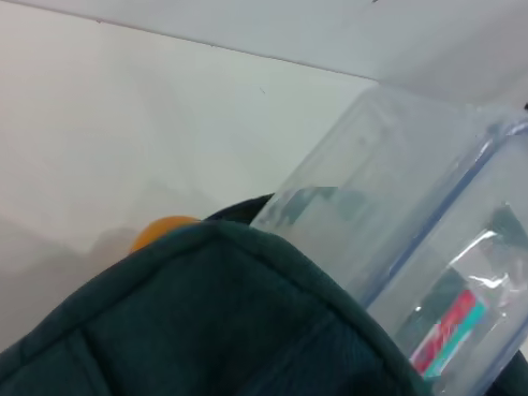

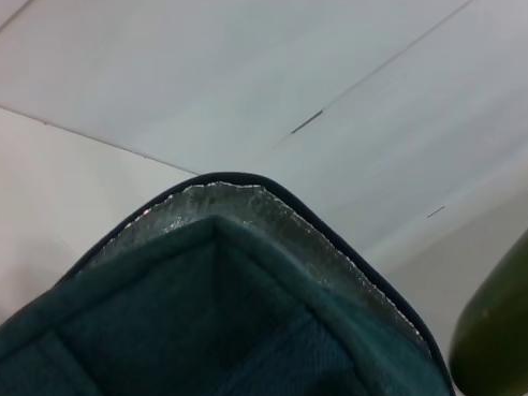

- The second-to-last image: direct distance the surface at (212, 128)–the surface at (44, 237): 0.212 metres
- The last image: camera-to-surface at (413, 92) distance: 0.789 metres
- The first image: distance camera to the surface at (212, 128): 0.536 metres
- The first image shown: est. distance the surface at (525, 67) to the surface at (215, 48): 0.751 metres
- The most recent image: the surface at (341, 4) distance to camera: 0.562 metres
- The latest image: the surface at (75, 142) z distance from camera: 0.543 metres
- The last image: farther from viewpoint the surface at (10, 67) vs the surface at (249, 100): the surface at (249, 100)
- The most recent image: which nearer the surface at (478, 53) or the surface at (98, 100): the surface at (98, 100)
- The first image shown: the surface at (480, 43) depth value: 0.929 metres
